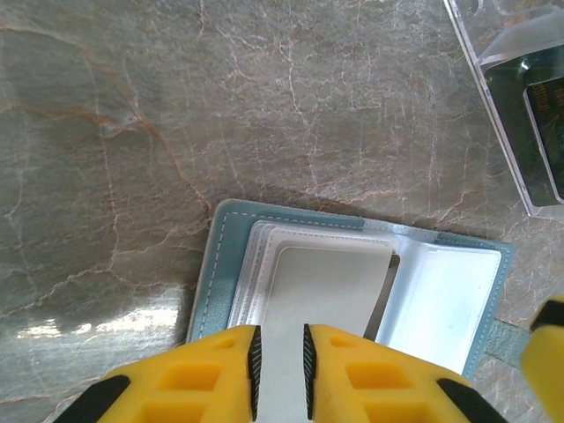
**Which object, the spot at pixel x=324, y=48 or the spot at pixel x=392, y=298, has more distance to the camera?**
That would be the spot at pixel x=392, y=298.

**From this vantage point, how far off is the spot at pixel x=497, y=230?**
About 17.5 cm from the camera.

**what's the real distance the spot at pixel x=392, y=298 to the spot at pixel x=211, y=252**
Just about 7.8 cm.

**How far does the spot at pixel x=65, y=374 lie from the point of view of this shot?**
The depth is 10.1 cm.

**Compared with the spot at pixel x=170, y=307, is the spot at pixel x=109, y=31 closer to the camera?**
yes

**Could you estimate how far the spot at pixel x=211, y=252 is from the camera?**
Depth: 10.5 cm.

